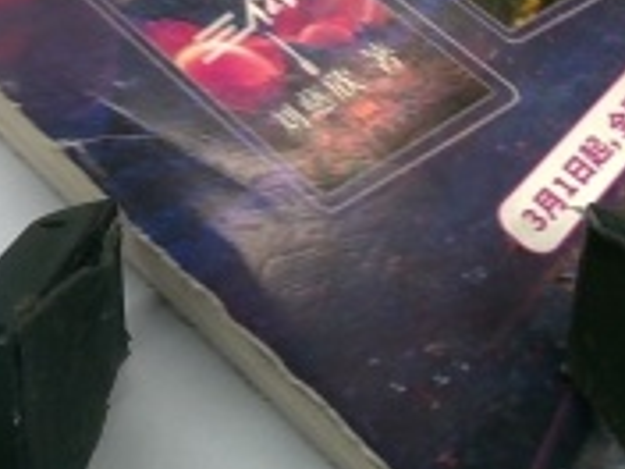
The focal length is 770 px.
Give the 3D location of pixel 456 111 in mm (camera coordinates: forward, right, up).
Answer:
(126, 23, 20)

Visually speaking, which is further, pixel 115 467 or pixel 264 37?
pixel 264 37

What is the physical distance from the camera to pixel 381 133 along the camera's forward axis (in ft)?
0.399

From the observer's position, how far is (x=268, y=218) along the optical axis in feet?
0.369

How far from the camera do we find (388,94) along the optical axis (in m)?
0.125

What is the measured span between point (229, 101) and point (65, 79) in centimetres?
2.5

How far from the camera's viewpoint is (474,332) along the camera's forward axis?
0.359ft

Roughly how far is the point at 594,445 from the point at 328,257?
42 mm

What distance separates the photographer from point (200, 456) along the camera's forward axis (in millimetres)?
103

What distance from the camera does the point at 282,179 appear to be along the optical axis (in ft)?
0.379

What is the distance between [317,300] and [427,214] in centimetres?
2.2

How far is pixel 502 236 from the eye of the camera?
117 millimetres

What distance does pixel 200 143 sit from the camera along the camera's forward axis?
0.116 metres

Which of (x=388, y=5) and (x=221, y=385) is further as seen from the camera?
(x=388, y=5)

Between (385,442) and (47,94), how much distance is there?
0.071m

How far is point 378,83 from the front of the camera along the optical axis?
12.6cm

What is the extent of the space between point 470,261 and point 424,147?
20 mm

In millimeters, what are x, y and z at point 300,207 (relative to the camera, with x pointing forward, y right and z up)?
(114, -2, 4)

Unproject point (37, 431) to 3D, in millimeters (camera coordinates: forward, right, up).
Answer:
(68, -25, -18)

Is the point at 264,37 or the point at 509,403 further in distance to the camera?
the point at 264,37

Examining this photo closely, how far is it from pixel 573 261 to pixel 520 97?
30mm
